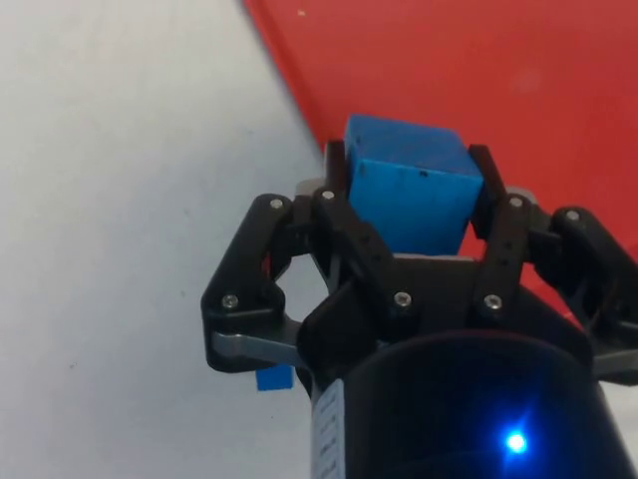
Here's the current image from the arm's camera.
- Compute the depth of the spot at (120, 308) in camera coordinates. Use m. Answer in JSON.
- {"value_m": 0.463}
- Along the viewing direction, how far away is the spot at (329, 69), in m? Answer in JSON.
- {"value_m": 0.380}
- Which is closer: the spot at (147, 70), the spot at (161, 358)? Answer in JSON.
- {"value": "spot at (147, 70)"}
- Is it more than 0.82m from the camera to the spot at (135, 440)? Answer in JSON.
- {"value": false}
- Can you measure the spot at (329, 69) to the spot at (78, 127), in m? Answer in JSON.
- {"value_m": 0.164}
